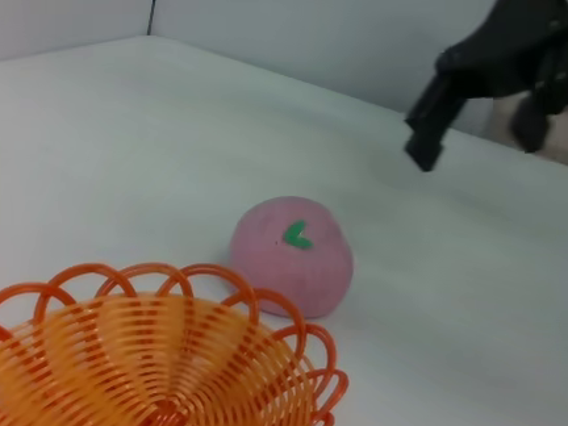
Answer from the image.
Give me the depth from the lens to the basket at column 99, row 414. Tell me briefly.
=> Roughly 28.4 centimetres from the viewpoint.
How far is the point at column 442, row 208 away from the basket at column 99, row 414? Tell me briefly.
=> 36.9 centimetres
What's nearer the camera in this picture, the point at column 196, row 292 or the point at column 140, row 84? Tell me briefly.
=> Closer: the point at column 196, row 292
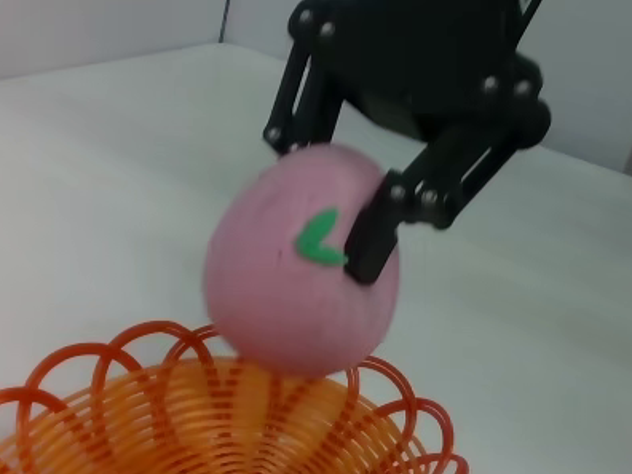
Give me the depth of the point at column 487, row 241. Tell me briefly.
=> Roughly 58.1 centimetres from the viewpoint.
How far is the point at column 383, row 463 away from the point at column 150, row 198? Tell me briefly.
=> 26.8 centimetres
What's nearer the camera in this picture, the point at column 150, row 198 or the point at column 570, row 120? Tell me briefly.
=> Closer: the point at column 150, row 198
